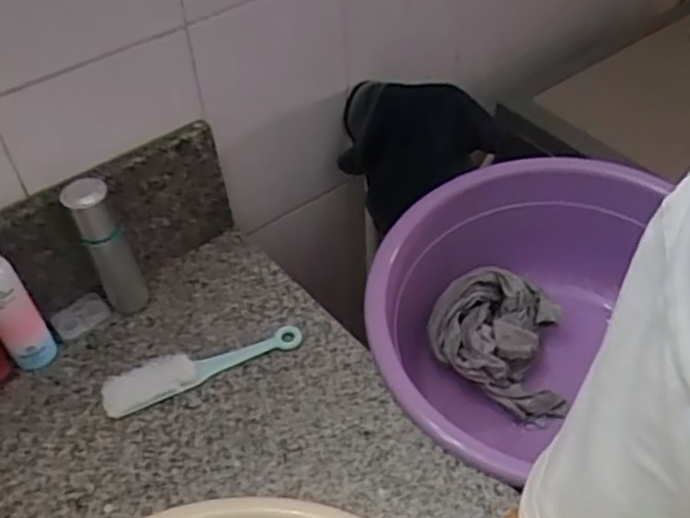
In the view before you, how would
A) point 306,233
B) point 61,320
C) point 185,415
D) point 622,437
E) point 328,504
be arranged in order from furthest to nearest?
point 306,233
point 61,320
point 185,415
point 328,504
point 622,437

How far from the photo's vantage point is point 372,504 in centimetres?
61.6

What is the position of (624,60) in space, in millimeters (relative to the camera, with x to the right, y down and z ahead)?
(411, -291, 1022)

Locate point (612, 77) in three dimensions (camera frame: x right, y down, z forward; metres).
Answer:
(0.389, -0.263, 1.010)

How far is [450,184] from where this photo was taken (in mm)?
847

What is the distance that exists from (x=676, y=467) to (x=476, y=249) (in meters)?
0.65

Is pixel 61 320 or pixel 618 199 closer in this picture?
pixel 61 320

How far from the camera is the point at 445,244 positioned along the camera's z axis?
0.89 m

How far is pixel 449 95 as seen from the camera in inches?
34.66

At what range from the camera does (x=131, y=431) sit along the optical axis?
674 mm

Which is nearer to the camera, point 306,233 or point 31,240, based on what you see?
point 31,240

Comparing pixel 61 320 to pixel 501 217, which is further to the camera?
pixel 501 217

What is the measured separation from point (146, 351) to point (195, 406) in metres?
0.09

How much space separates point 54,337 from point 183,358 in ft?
0.50

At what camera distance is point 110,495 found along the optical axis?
0.63 metres

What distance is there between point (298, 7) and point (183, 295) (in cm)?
34.8

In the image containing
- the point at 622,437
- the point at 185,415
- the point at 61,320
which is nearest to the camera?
the point at 622,437

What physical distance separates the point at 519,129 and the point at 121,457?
659mm

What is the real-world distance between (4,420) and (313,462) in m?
0.32

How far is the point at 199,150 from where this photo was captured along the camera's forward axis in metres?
0.77

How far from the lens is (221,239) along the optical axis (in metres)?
0.84

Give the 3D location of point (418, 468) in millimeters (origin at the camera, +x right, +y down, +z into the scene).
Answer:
(69, 196, 637)

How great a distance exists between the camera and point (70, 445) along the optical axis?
0.67 m
